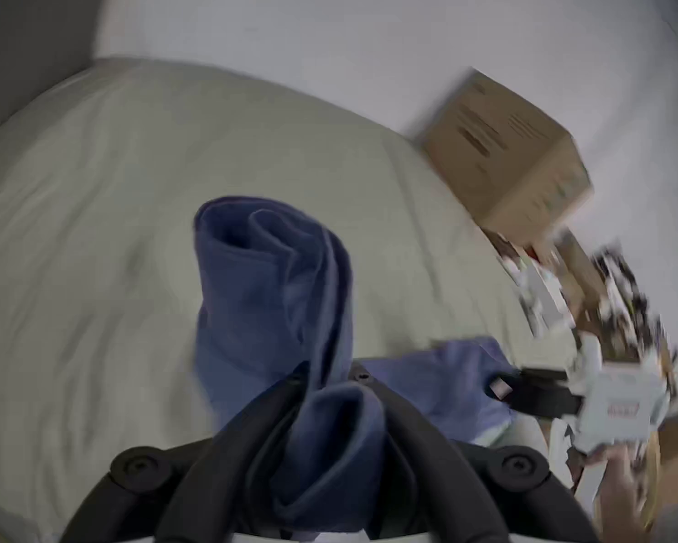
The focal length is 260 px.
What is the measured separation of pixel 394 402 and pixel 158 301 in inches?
10.33

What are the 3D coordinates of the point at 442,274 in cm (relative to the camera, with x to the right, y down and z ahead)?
(22.0, 0.8, 52.4)

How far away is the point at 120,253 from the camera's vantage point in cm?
23.4

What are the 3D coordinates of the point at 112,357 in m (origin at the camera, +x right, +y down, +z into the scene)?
(-0.214, 0.087, 0.177)

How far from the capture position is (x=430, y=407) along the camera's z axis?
0.30 meters

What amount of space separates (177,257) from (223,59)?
0.88 meters

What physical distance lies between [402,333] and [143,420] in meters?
0.34

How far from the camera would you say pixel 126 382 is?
0.571 feet

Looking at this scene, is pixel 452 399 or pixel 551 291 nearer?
pixel 452 399

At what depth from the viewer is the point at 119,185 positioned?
10.86 inches

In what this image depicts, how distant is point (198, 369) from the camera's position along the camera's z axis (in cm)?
21.3

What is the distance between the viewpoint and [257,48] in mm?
672

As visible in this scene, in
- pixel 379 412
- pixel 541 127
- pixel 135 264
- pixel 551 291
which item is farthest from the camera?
pixel 551 291

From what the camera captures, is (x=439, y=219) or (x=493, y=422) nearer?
(x=493, y=422)

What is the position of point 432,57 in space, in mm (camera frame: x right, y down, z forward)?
(407, -891, 800)

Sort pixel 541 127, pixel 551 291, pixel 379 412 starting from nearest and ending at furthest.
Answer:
1. pixel 379 412
2. pixel 541 127
3. pixel 551 291

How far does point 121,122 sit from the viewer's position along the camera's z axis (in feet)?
1.12

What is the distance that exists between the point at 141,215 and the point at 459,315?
559 mm

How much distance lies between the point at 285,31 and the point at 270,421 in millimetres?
1071

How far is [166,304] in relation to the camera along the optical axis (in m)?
0.24

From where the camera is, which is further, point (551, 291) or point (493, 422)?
point (551, 291)

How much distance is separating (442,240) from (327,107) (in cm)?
69.9

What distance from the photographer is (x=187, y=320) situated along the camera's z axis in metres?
0.24
